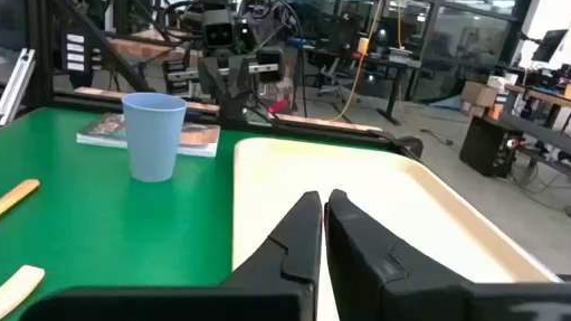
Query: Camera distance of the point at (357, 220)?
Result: Roughly 3.3 inches.
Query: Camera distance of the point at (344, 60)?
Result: Roughly 167.3 inches.
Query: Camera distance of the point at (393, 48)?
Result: Roughly 165.5 inches.
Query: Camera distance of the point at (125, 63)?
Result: Roughly 27.0 inches.
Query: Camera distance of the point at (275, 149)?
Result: Roughly 26.0 inches.
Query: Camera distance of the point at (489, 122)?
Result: Roughly 129.6 inches.
